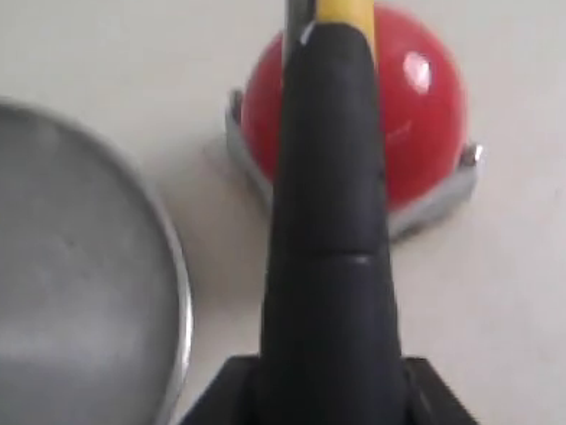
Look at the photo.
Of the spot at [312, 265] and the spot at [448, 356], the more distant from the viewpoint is the spot at [448, 356].
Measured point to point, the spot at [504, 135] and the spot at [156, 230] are 17 centimeters apart.
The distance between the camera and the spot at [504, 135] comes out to 33 centimeters.
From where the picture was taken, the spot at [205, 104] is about 34 centimeters away.
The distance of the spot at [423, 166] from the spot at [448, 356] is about 8 centimeters.
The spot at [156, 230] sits 29 centimeters from the camera.
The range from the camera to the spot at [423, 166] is 26 centimeters.
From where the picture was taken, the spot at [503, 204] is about 32 centimeters away.
